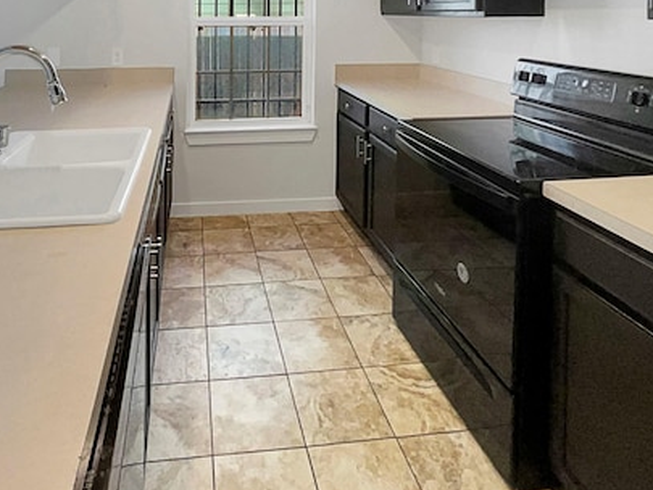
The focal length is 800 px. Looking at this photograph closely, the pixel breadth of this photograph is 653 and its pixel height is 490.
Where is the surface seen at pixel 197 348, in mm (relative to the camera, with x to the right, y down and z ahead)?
(-520, 417, 3240)

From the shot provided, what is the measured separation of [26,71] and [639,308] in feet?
13.6

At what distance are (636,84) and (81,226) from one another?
1738 mm

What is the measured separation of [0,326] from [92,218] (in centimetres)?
55

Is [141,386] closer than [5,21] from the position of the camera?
Yes

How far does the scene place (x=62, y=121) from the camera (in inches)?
126

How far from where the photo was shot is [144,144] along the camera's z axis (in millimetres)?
2656

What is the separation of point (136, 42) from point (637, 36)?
126 inches

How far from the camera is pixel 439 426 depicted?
8.69 ft

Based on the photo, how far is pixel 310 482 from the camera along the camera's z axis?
233 centimetres

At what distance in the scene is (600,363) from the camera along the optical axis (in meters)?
1.85

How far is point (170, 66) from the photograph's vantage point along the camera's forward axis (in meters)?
4.97

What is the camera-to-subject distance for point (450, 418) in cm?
270

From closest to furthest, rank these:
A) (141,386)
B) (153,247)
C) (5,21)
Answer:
(141,386) → (153,247) → (5,21)

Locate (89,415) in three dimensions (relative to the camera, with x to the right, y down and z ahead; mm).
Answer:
(-261, 187, 891)

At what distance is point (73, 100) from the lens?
158 inches

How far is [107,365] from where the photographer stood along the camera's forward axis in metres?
1.06

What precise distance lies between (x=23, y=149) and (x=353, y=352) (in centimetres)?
147

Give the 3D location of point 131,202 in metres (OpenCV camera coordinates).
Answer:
(-0.45, -0.10, 1.82)

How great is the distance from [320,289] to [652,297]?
2.43m

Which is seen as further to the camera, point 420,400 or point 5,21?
point 5,21

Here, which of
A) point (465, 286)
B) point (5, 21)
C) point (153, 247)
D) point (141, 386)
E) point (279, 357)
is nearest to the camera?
point (141, 386)
